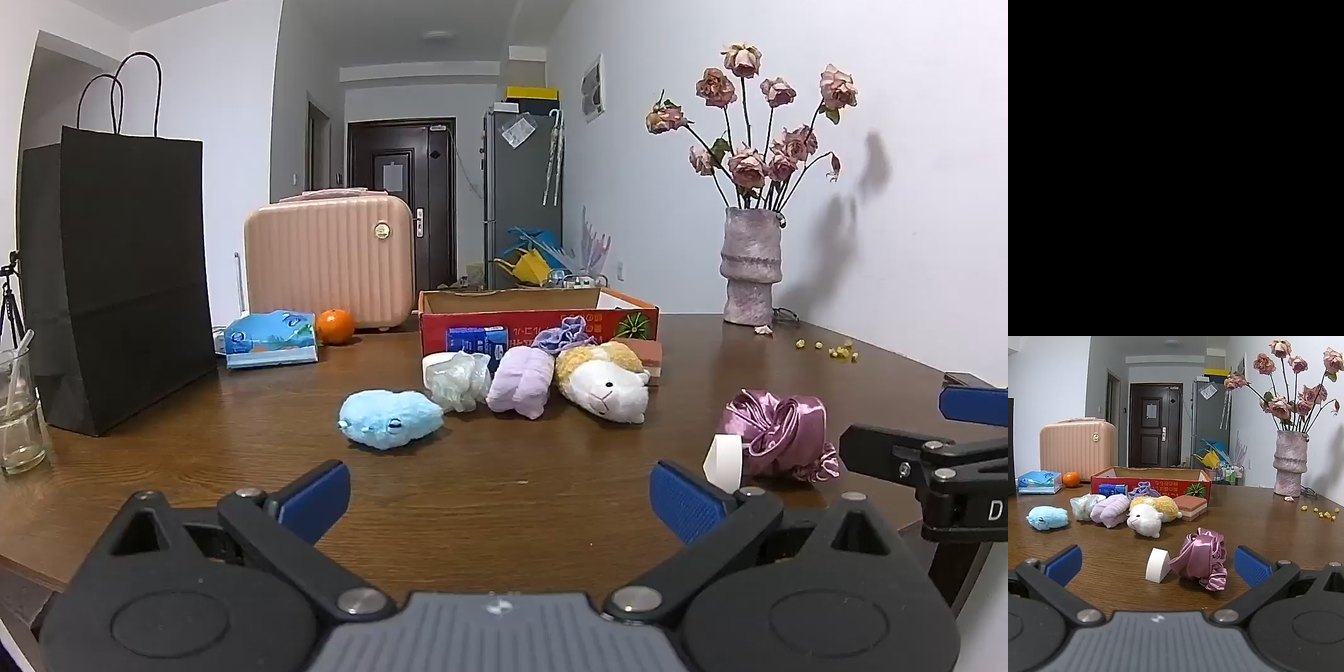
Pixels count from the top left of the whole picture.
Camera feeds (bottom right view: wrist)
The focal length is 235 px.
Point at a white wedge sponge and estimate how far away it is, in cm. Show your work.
Position in the image: (1156, 565)
Edges: (1154, 582), (1163, 549)
Size in the image = sqrt((1163 - 1154)^2 + (582 - 549)^2) = 34 px
True size: about 4.5 cm
Distance = focal length * true size / size in the image = 235 * 4.5 / 34 = 31.1 cm
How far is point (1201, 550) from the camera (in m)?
0.256
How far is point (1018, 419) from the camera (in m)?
3.045
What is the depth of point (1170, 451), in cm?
513.6
